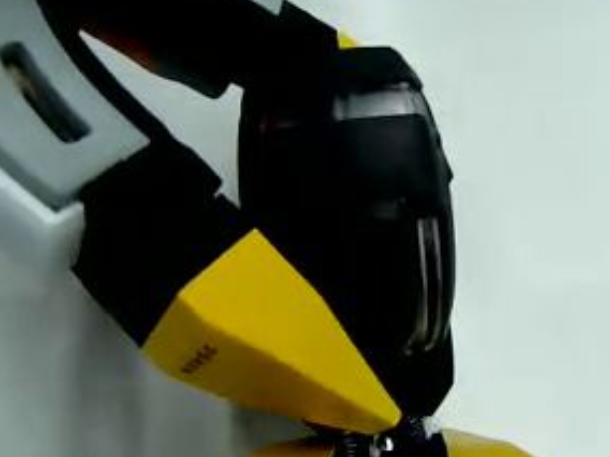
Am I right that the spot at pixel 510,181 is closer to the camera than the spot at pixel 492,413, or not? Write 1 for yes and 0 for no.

0

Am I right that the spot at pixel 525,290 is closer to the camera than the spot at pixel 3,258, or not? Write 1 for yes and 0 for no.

1

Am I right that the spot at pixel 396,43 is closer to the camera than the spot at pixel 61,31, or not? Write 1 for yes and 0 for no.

0

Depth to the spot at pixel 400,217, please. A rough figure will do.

~3 in

